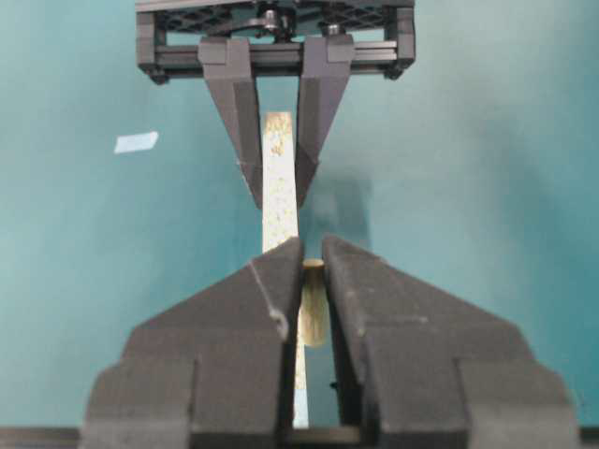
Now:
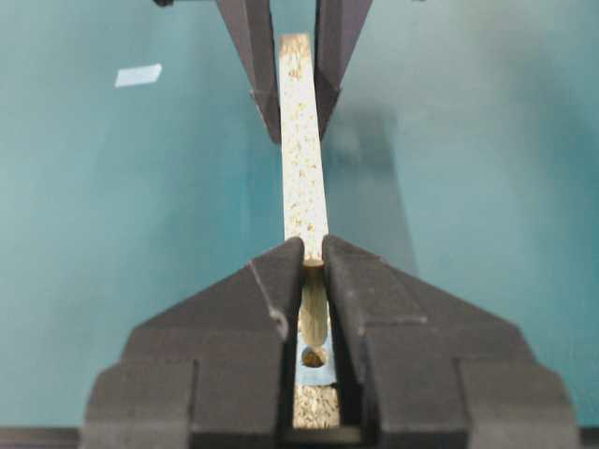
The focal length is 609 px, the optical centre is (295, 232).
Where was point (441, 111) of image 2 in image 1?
[411, 179]
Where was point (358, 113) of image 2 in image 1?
[336, 181]
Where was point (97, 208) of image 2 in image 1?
[97, 270]
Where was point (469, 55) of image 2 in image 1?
[437, 127]
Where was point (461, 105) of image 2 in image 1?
[429, 173]
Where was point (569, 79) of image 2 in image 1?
[527, 148]
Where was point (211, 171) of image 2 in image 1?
[201, 236]
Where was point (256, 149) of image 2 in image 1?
[243, 215]
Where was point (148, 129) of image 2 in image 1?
[144, 197]
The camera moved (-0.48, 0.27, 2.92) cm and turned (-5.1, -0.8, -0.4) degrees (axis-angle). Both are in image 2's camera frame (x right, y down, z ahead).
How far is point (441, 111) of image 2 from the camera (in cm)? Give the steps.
In image 1: (411, 179)
Lens distortion: small
With the camera's turn undone = (411, 179) rotated by (5.1, 0.8, 0.4) degrees = (422, 124)
Disparity in x = 422 − 441 = -19 px
Pixels from centre = 422 − 295 = 127 px
Depth = (focal length × move right − pixels from centre × move ahead) / disparity = (609 × (-0.48) − 127 × 2.92) / (-19) = (-292.32 − 370.84) / (-19) = -663.16 / (-19) = 34.9 cm
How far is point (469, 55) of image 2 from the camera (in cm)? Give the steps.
In image 1: (437, 127)
Lens distortion: small
With the camera's turn undone = (437, 127) rotated by (5.1, 0.8, 0.4) degrees = (450, 71)
Disparity in x = 450 − 469 = -19 px
Pixels from centre = 450 − 295 = 155 px
Depth = (focal length × move right − pixels from centre × move ahead) / disparity = (609 × (-0.48) − 155 × 2.92) / (-19) = (-292.32 − 452.6) / (-19) = -744.92 / (-19) = 39.2 cm
